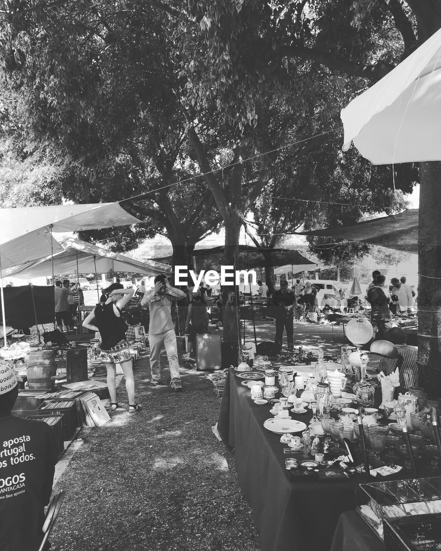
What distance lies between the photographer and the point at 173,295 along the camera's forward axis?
7523 millimetres

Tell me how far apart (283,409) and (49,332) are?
22.2ft

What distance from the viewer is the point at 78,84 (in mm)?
7461

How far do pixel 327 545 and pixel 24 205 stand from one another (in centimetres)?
1289

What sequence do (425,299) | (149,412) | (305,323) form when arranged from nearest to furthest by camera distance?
(425,299), (149,412), (305,323)

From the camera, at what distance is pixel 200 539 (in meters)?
3.04

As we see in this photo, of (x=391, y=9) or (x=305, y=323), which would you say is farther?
(x=305, y=323)

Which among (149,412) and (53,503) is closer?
(53,503)

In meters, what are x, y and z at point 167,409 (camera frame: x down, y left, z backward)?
(1.89, 0.75, -6.12)

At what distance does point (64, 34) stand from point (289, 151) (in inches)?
227

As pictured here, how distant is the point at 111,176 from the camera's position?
40.1ft

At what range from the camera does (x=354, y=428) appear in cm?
265

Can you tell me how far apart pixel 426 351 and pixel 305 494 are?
10.7 feet

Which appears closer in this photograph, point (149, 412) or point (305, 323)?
point (149, 412)

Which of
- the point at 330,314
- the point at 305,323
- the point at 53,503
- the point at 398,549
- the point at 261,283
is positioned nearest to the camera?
the point at 398,549

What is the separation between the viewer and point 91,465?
434cm

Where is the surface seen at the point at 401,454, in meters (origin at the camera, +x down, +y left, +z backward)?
(0.98, -0.99, -2.38)

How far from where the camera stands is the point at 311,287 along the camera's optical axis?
66.2 ft

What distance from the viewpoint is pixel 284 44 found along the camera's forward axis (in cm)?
545

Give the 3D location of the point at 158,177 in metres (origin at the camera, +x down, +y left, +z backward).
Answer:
(-3.04, 1.91, -13.41)

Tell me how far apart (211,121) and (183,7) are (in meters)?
4.92

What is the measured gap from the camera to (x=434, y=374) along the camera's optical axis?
184 inches

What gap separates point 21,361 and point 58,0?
6274mm
